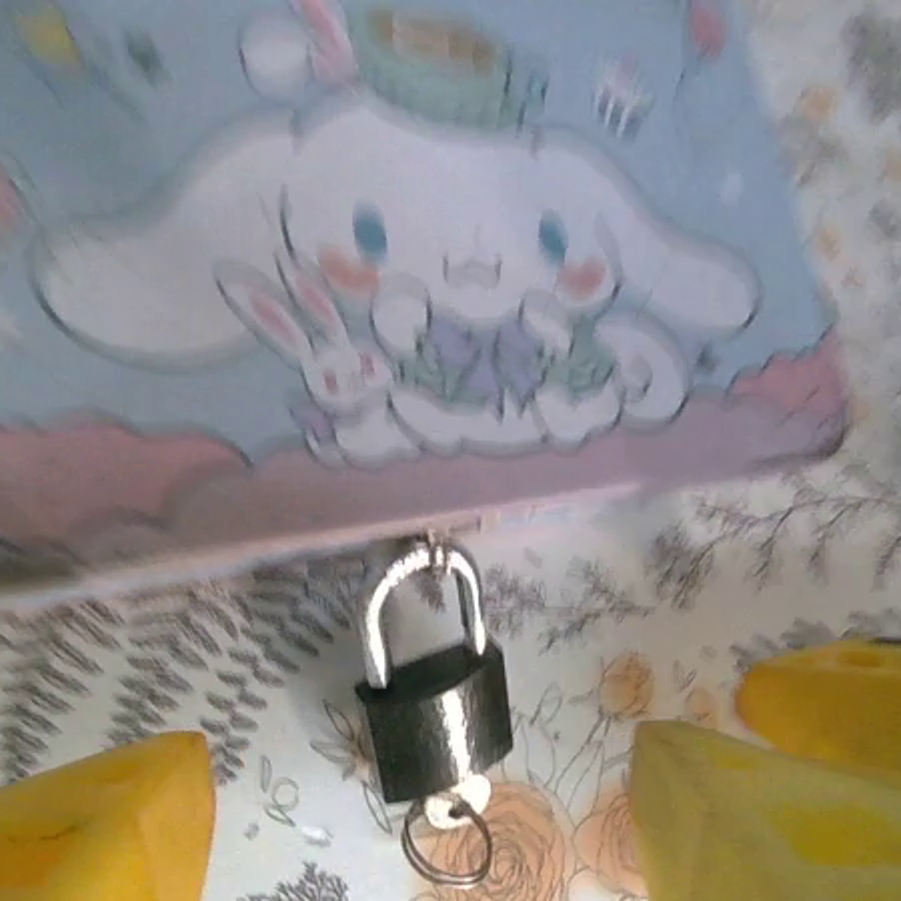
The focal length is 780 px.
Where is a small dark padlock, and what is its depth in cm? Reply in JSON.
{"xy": [435, 705], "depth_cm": 15.7}
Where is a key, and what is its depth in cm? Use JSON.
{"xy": [453, 809], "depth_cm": 18.1}
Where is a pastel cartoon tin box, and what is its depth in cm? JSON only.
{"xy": [321, 299], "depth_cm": 11.7}
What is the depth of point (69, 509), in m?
0.10
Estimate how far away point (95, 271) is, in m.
0.11
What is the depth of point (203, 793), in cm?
9.2
